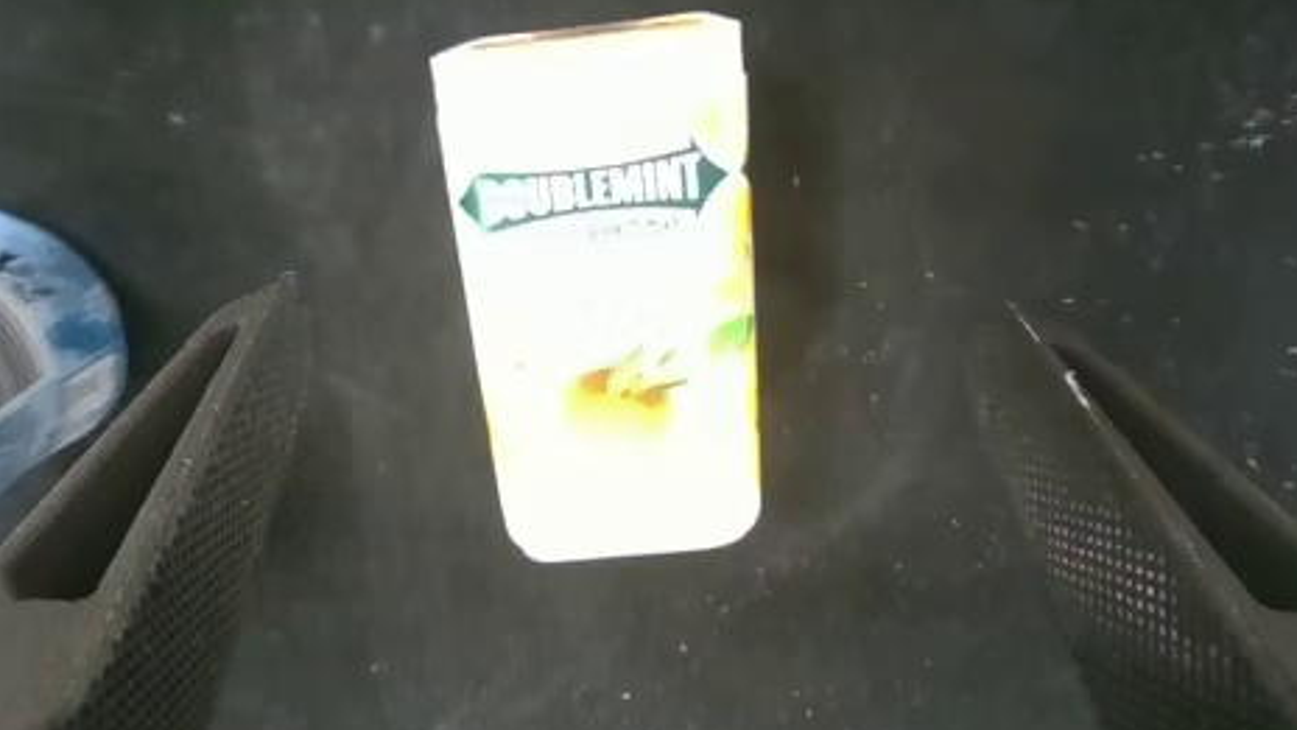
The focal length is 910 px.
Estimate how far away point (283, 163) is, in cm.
15.5
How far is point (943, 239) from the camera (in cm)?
15.7
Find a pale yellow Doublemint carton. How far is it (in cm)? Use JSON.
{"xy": [591, 116], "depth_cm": 11.5}
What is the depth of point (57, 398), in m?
0.156
